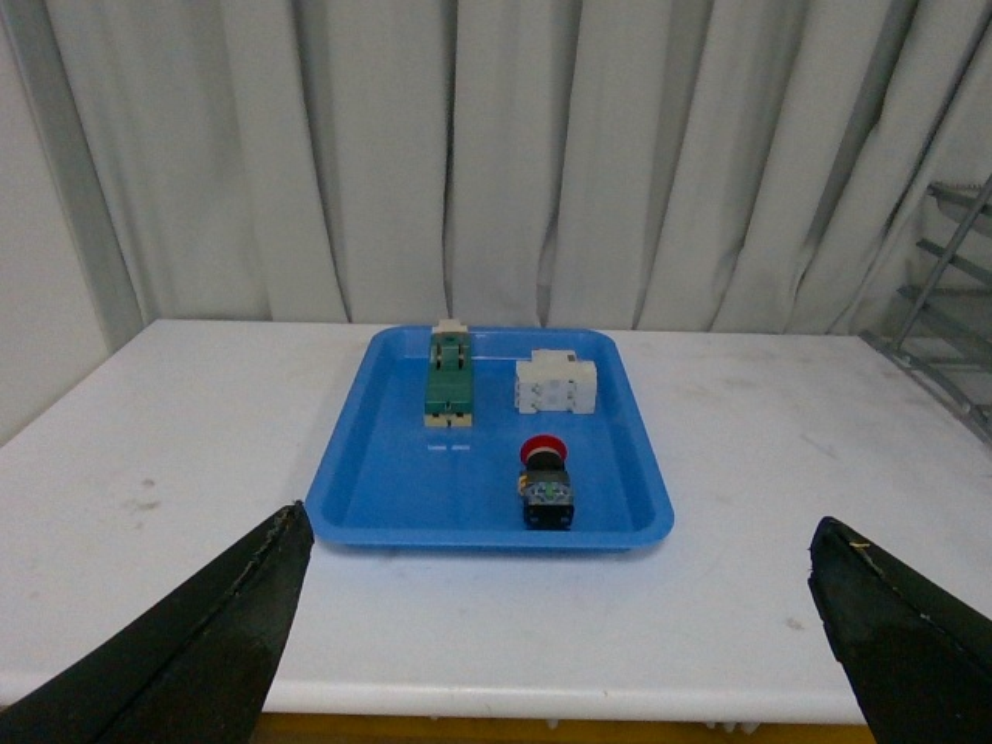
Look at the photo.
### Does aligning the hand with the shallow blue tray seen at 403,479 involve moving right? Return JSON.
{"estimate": false}

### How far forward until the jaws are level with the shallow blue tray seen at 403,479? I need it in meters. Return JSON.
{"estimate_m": 0.324}

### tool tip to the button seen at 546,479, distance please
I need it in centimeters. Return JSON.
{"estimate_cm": 36.6}

